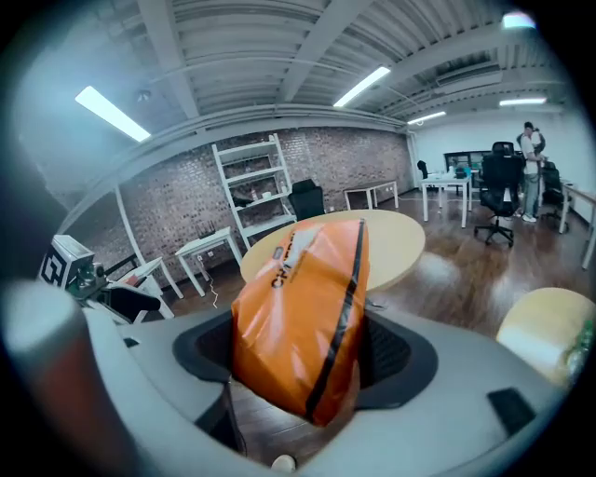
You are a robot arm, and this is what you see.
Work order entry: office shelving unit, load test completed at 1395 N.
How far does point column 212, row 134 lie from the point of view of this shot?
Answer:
2.05 m
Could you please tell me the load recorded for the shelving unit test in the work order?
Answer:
1395 N
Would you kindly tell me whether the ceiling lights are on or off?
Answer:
They are on.
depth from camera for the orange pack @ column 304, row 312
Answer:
0.08 m
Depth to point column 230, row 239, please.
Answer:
1.84 m
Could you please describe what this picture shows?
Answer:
A wide-angle view of an office-like room with a brick wall, desks, shelves and chairs, where a gripper in the foreground holds a shiny orange package with a dark stripe above a wooden floor.
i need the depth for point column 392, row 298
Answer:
1.01 m
